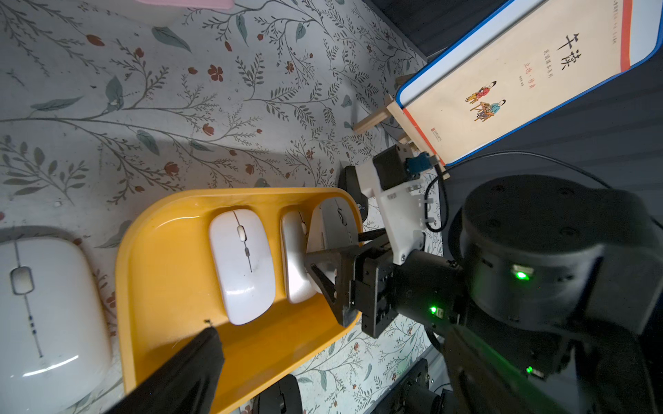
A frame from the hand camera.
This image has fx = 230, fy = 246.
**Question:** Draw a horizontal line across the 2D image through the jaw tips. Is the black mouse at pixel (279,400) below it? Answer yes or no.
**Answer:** yes

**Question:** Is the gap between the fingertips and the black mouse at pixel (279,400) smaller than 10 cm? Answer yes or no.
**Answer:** no

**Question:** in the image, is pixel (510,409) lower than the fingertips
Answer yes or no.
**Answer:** yes

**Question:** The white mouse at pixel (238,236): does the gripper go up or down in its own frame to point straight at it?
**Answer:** down

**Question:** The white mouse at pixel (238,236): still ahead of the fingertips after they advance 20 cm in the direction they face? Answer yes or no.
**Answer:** no

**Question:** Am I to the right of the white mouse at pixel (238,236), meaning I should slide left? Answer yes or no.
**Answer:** yes

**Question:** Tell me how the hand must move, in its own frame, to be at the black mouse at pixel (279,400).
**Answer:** 5.7 cm to the left, 21.0 cm down, 7.7 cm forward

